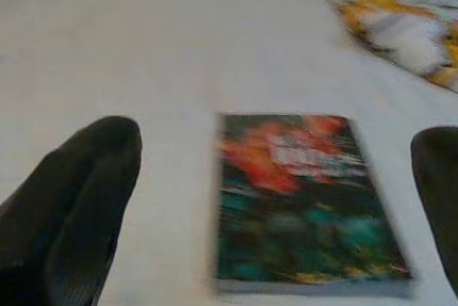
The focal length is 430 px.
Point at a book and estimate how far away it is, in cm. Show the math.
Position in the image: (300, 200)
Edge pixels: (219, 200), (380, 200)
Apparent size = 380 - 219 = 161 px
Real size ~ 13.5 cm
Depth = focal length * real size / apparent size = 430 * 13.5 / 161 = 36.1 cm
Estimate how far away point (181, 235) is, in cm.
32.8
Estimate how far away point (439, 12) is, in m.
0.84
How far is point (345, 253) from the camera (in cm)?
31.5
